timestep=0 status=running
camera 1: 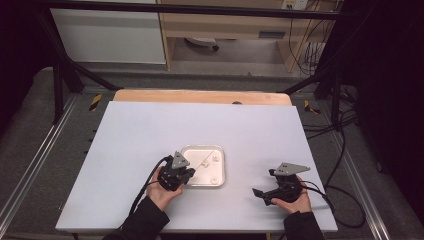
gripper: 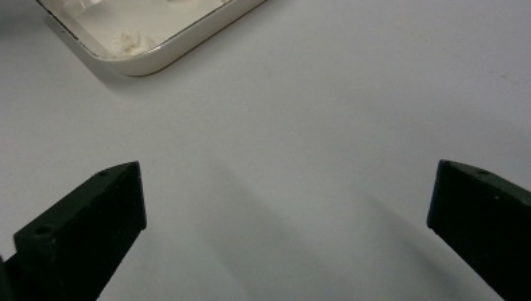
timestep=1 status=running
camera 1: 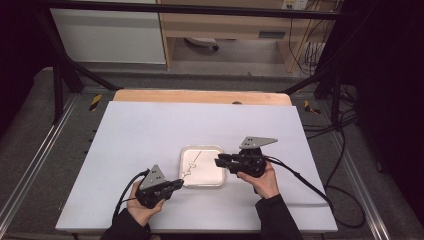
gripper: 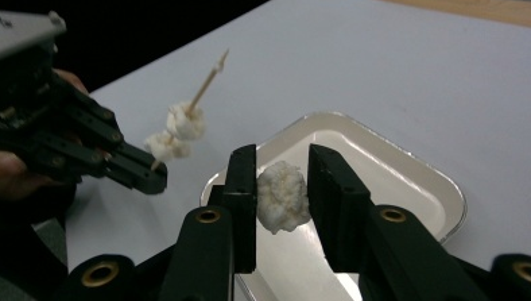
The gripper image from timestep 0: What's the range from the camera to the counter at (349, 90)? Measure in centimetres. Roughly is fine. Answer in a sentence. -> I'd estimate 15 cm.
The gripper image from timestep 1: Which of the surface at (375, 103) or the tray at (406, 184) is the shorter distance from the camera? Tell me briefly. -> Should be the tray at (406, 184).
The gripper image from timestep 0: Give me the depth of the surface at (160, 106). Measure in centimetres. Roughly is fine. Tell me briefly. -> 16 cm from the camera.
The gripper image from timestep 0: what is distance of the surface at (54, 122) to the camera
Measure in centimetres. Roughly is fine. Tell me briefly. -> Depth: 16 cm.
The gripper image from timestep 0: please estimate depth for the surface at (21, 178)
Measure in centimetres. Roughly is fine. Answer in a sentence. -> It's 14 cm away.
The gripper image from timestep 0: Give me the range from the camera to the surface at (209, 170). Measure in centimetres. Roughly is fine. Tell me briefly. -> Close to 13 cm.
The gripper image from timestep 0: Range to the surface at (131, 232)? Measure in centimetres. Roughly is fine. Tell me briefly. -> Close to 8 cm.
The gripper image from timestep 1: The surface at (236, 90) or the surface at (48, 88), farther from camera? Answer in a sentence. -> The surface at (236, 90) sits farther back.
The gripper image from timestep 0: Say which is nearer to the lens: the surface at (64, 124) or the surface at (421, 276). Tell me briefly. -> The surface at (421, 276), I think.
